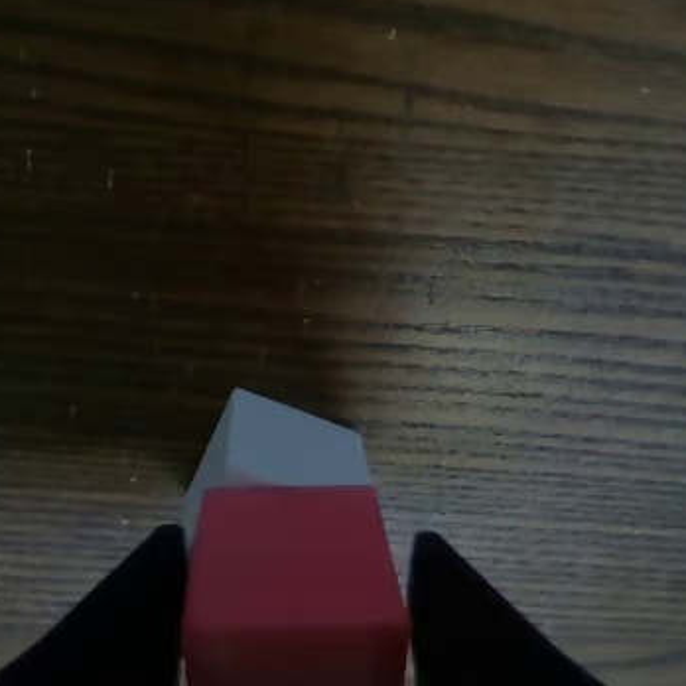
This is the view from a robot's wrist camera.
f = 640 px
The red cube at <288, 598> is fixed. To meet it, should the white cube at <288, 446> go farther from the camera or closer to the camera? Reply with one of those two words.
Closer
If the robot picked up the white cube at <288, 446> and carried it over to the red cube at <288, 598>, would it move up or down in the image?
Down
